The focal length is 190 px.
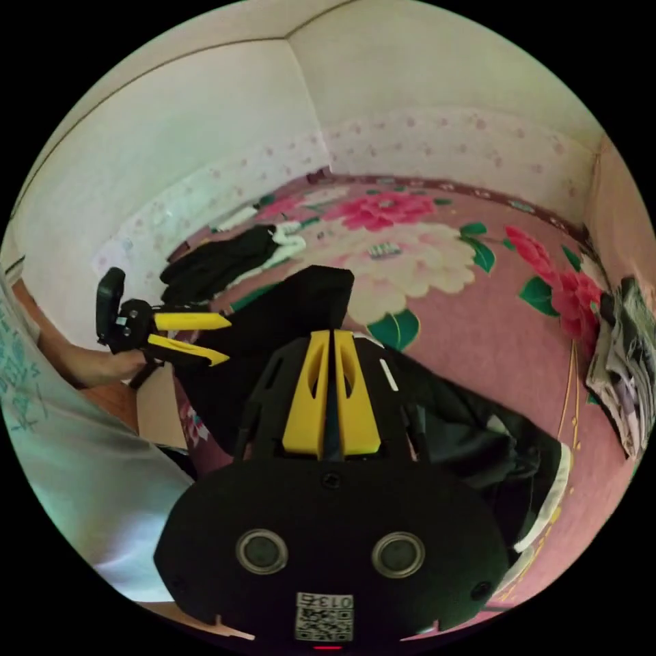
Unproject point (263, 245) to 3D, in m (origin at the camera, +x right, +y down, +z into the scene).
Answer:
(-0.278, -0.359, 0.723)

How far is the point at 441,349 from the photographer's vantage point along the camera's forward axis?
0.33 meters

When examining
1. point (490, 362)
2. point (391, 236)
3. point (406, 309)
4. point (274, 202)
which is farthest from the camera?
point (274, 202)

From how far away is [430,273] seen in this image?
46.5 centimetres

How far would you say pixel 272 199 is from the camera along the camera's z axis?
1.61 meters

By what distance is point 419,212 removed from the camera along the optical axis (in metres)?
0.73

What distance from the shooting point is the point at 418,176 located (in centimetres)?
118.4

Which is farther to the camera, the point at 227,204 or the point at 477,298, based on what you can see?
the point at 227,204

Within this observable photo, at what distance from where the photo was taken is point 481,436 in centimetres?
19.0

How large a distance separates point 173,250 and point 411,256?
1992mm

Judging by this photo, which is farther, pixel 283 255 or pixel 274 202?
pixel 274 202

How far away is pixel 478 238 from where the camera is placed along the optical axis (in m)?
0.53

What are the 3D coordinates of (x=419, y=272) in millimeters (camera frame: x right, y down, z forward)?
(244, -161, 476)

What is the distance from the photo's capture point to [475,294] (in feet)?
1.28

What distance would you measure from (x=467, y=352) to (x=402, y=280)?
0.25 metres

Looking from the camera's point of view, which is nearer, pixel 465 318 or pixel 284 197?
pixel 465 318

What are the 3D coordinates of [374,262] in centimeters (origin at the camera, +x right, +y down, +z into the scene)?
(13.3, -21.3, 55.2)

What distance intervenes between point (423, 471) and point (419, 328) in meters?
0.37

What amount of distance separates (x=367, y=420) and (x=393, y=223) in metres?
0.84

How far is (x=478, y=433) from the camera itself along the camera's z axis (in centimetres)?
19.4

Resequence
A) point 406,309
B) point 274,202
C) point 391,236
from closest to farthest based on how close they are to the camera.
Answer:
point 406,309 → point 391,236 → point 274,202

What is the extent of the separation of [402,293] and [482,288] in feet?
0.73

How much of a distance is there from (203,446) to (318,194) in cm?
169.1
